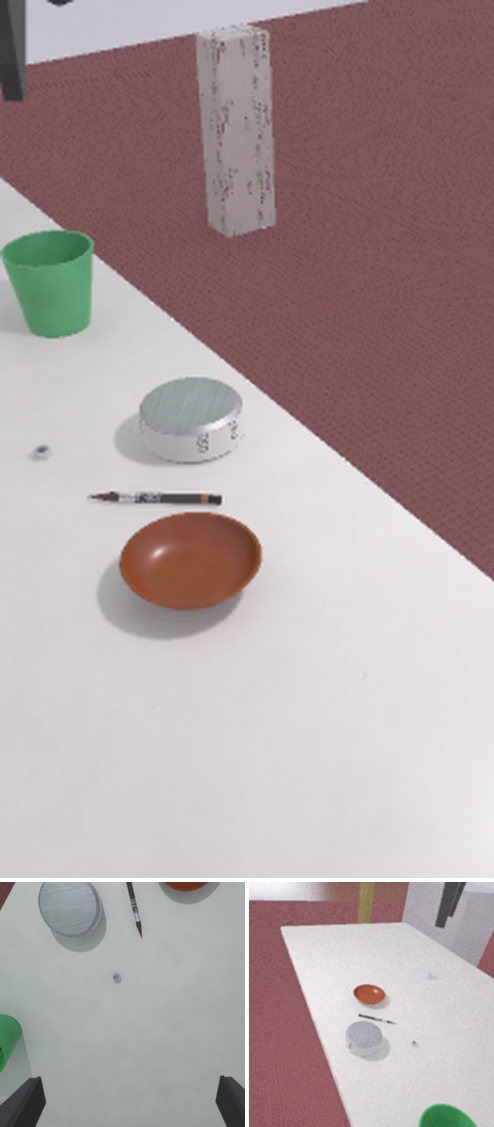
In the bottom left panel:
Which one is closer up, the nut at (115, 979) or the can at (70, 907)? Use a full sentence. Measured from the camera, the closer of the nut at (115, 979) and the can at (70, 907) is the can.
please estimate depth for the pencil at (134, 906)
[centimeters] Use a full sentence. The distance between the lens and the pencil at (134, 906) is 32.1 cm.
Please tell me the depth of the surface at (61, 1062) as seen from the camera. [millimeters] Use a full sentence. The distance from the camera to the surface at (61, 1062) is 439 mm.
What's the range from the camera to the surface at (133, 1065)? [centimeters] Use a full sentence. From where the picture was taken, the surface at (133, 1065) is about 43.7 cm away.
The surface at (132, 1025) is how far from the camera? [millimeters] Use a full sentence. Measured from the camera, the surface at (132, 1025) is 403 mm away.
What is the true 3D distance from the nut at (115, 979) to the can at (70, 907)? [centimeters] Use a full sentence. Measured point to point, the nut at (115, 979) and the can at (70, 907) are 12.8 cm apart.
